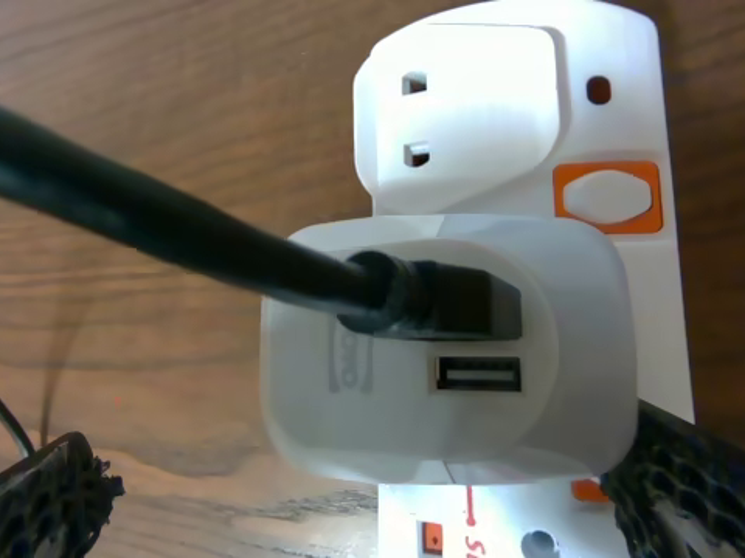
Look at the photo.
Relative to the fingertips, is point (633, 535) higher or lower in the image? lower
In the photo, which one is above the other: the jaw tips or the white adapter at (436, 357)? the white adapter at (436, 357)
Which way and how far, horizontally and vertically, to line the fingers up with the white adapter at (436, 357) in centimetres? right: 1.8 centimetres; up: 2.3 centimetres
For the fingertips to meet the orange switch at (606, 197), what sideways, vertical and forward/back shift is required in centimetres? right: 5.9 centimetres; up: 4.2 centimetres; forward: 3.3 centimetres
